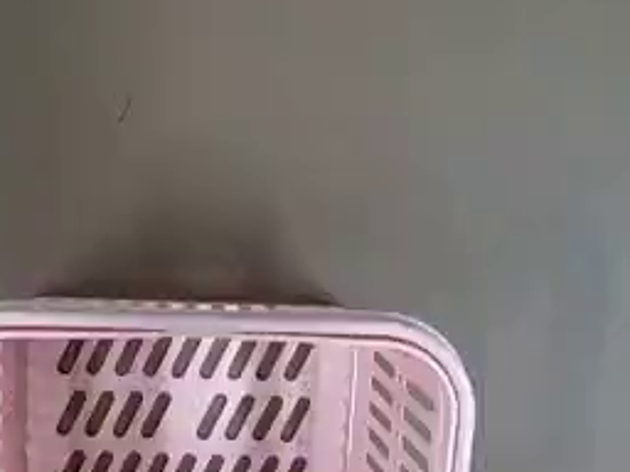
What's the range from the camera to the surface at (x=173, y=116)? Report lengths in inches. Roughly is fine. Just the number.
23
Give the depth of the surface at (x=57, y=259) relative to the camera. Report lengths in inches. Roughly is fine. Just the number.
23
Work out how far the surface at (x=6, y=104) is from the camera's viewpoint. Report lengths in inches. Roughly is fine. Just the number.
22
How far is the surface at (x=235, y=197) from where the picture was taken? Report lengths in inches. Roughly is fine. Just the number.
24
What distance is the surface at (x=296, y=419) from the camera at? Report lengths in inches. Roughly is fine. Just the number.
25
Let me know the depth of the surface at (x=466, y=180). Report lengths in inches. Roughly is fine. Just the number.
24
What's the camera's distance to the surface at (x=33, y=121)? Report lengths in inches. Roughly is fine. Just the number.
23
